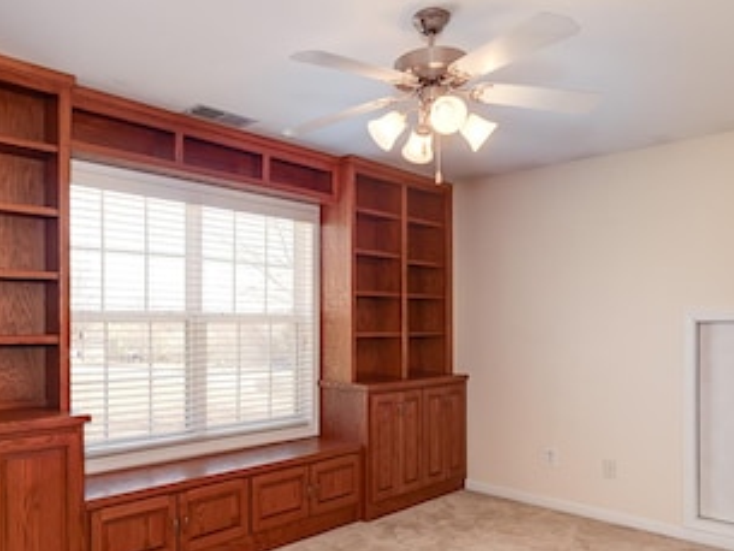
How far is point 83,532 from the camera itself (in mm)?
2801

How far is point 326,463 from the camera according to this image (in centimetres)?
418

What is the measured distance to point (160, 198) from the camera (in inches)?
150

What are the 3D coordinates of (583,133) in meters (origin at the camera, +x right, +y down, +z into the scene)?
(1.32, -0.85, 4.33)

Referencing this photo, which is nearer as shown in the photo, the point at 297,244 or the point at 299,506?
the point at 299,506

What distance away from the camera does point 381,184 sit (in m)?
5.22

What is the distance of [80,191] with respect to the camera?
3.43 m

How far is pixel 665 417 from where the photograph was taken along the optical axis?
449cm

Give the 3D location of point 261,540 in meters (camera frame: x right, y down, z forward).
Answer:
(-0.66, 1.63, 3.69)

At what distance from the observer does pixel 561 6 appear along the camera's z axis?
8.65ft

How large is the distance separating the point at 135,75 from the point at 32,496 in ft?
6.77

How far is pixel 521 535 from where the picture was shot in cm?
423

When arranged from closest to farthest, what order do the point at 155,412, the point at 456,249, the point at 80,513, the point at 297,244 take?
the point at 80,513 < the point at 155,412 < the point at 297,244 < the point at 456,249

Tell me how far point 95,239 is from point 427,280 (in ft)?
9.58

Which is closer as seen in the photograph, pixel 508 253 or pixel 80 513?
pixel 80 513

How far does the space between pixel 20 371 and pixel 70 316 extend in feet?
1.23

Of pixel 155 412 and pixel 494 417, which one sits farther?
pixel 494 417

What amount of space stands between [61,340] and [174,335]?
0.98 meters

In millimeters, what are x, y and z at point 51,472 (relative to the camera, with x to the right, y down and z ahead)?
(-1443, 902, 2685)

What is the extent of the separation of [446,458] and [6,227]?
368 centimetres

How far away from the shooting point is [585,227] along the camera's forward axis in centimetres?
496

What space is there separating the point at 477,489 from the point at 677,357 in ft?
6.18

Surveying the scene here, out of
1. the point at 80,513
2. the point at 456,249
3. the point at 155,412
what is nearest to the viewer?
the point at 80,513
